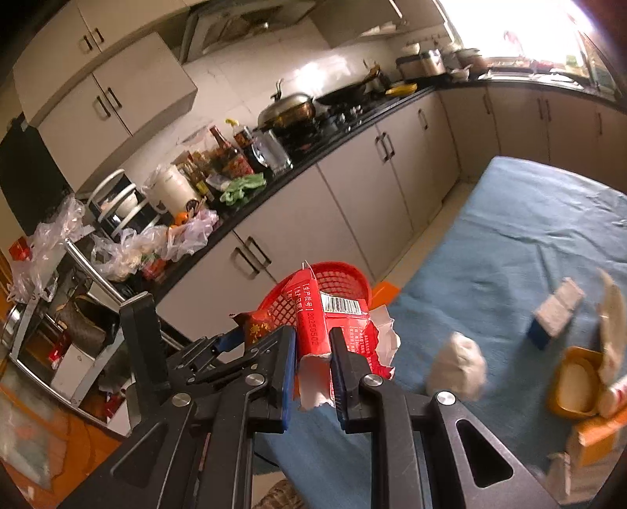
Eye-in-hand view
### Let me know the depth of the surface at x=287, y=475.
19.5 centimeters

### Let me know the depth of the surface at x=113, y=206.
70.6 centimeters

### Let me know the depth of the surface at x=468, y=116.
105.7 centimeters

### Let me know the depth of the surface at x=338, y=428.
21.6 centimeters

